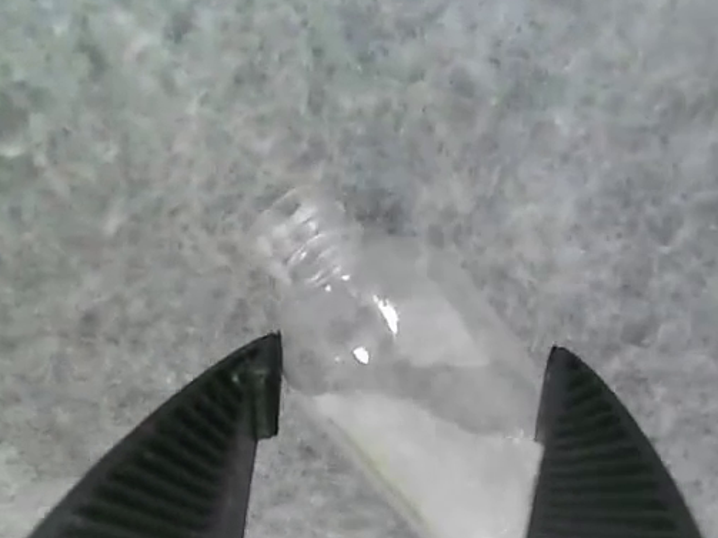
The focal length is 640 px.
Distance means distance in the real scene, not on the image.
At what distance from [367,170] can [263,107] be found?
0.02 meters

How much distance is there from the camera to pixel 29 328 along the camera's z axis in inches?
5.78

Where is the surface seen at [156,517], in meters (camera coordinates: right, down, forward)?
(-0.027, 0.033, 0.086)

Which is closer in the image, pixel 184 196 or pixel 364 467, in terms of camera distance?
pixel 184 196

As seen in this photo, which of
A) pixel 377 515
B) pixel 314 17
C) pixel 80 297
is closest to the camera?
pixel 314 17

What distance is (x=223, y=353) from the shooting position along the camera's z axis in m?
0.15

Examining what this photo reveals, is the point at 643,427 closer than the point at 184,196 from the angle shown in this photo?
No

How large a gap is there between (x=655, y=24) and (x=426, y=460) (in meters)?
0.10

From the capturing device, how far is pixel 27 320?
0.15 meters

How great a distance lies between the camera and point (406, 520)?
17.6 centimetres

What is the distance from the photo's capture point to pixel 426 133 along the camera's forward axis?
129mm

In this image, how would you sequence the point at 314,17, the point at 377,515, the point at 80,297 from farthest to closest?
1. the point at 377,515
2. the point at 80,297
3. the point at 314,17

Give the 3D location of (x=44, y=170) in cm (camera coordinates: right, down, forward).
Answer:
(-6.3, -2.0, 13.0)

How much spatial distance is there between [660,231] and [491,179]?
39mm

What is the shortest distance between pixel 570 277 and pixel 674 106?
0.135 feet

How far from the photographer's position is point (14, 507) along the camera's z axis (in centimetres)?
17.1

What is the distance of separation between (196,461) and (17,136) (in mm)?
76

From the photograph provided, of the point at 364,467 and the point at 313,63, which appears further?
the point at 364,467

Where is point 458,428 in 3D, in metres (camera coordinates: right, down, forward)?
(0.023, 0.037, 0.149)

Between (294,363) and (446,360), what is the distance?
33 mm

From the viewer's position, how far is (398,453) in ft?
0.50

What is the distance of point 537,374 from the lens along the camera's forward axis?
0.483 ft

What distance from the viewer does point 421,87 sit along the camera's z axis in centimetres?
12.5
